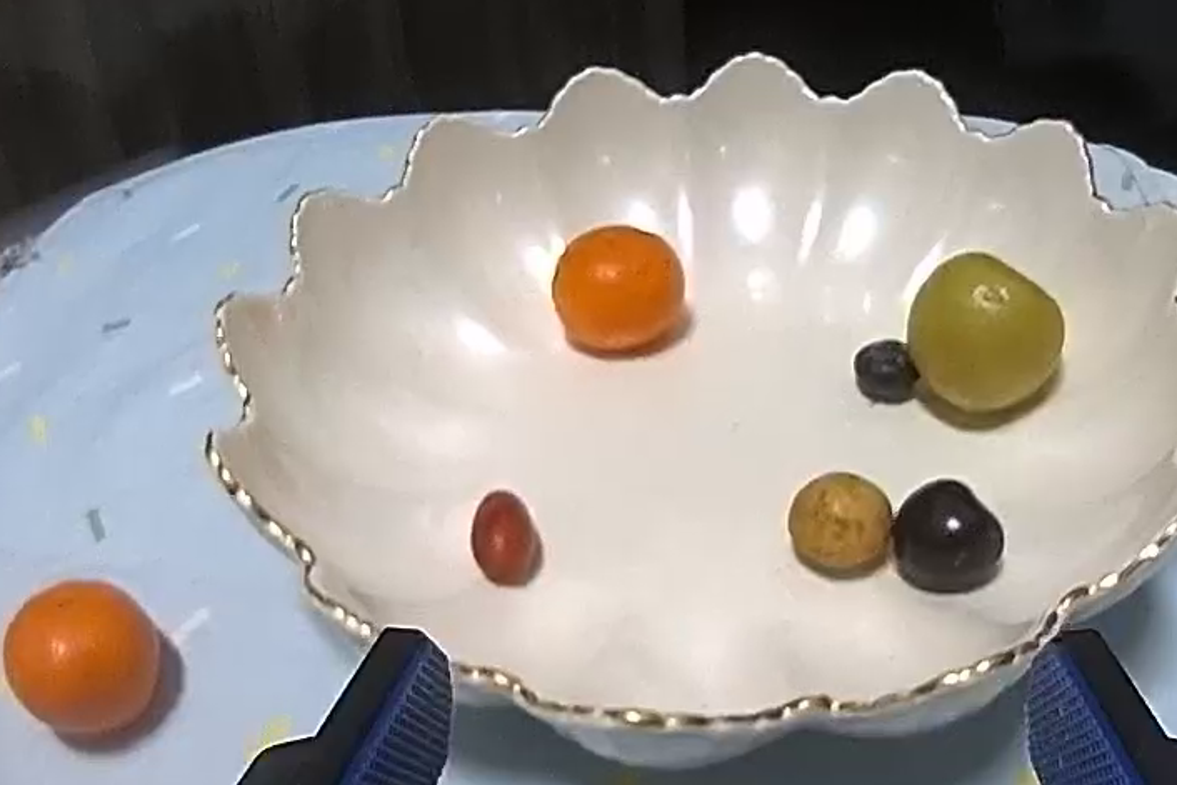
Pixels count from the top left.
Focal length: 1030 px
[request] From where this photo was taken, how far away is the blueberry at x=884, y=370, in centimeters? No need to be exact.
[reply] 32 cm, roughly.
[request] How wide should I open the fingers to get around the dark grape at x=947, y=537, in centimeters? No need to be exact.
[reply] Somewhere near 3 cm.
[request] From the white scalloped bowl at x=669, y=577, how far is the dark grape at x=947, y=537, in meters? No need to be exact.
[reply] Around 0.08 m, point to point.
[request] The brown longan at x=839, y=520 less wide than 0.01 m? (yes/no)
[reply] No
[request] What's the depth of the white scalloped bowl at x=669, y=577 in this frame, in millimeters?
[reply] Maybe 276 mm.
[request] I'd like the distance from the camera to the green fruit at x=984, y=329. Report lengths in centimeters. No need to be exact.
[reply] 29 cm or so.
